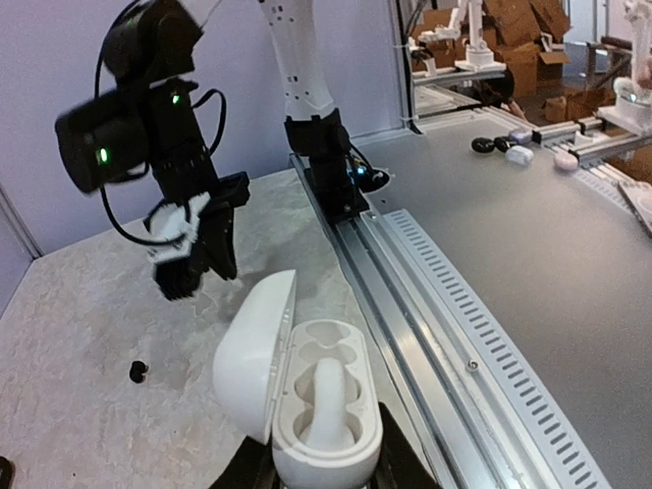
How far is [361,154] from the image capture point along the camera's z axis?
2.124 ft

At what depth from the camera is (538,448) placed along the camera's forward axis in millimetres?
215

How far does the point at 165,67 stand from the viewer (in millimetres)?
231

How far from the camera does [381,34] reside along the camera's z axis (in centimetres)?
66.0

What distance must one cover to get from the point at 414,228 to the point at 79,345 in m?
0.52

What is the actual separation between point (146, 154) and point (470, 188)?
0.48 m

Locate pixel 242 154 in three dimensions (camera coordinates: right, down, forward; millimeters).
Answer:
(-179, -190, 746)

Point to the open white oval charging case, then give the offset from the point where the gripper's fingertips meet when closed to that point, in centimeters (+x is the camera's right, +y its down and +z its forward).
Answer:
(316, 408), offset (-0.2, -1.6, -2.4)

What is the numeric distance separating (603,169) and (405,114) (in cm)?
46.6

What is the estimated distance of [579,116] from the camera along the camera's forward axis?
2.38m

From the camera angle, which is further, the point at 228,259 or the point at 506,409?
the point at 228,259

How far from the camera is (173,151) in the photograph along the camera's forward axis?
273mm

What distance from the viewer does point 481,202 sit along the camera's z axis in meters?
0.50

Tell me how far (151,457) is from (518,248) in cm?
49.5

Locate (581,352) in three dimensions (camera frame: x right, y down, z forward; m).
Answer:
(0.261, 0.115, 0.271)

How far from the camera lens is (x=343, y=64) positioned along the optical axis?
68.2 cm

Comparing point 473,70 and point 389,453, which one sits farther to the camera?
point 473,70

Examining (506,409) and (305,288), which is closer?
(506,409)
